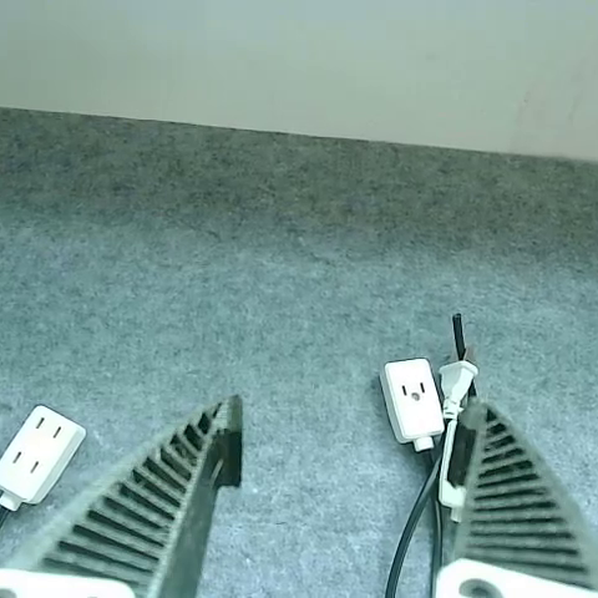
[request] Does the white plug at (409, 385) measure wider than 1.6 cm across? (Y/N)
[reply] Y
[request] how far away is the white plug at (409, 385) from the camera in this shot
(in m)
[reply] 0.354 m
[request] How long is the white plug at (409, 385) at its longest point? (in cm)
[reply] 5.4 cm
